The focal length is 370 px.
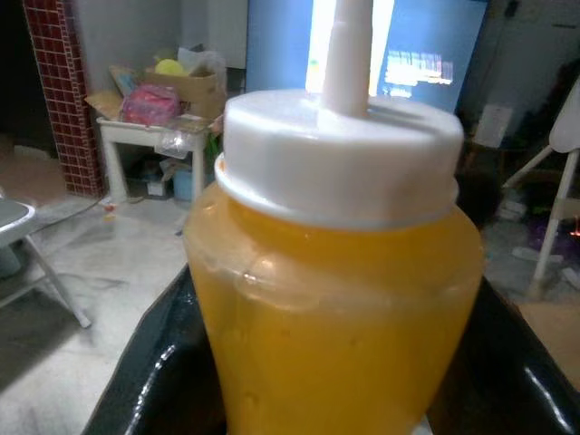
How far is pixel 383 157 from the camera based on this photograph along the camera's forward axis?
0.05m

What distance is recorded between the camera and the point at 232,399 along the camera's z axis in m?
0.06

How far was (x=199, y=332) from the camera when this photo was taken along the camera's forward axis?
5.7 cm

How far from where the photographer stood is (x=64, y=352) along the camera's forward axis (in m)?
1.01

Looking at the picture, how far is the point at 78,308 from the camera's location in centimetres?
107.9

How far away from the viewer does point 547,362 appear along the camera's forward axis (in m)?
0.06

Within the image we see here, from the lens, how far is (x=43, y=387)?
3.056 feet

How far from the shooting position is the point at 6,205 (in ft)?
3.06

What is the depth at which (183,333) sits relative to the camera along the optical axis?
0.06m
